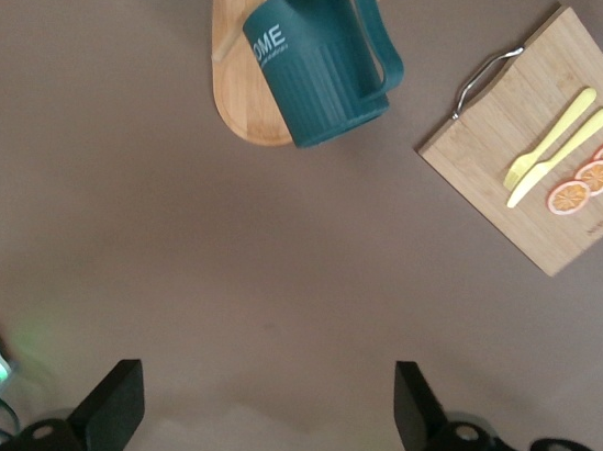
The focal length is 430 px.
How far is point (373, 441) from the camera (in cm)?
86.8
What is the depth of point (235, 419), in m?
0.799
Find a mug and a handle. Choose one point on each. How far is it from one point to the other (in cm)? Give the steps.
Mug: at (315, 38), depth ≈ 28.0 cm
Handle: at (595, 122), depth ≈ 56.7 cm
Difference in the image plane ≈ 39.0 cm
Depth difference = 56.7 - 28.0 = 28.7 cm
Distance = √(difference in the image plane² + depth difference²) = √(39.0² + 28.7²) = 48.4 cm
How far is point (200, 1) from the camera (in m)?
0.479
